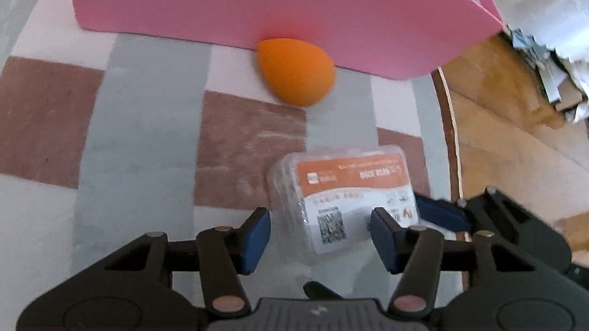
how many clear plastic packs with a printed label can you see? there's just one.
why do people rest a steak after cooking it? so it keeps its juices
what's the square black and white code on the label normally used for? scanning with a phone
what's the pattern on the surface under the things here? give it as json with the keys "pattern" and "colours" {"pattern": "checked", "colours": ["grey", "white", "brown"]}
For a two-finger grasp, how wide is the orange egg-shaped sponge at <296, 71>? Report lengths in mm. 52
